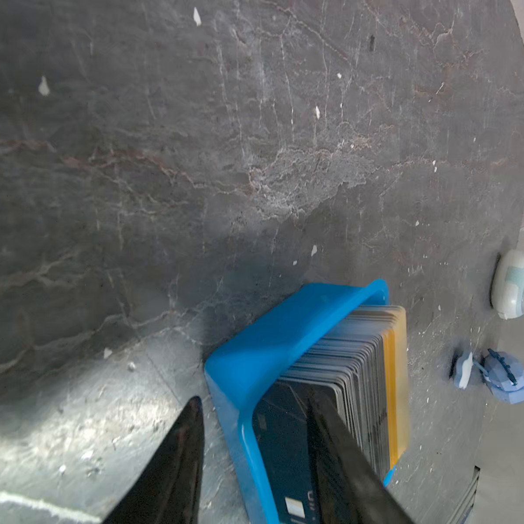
* **approach-axis distance from fingertips to the dark card at [284, 435]:** 1.3cm
* **the dark card at [284, 435] L/R of the fingertips:** right
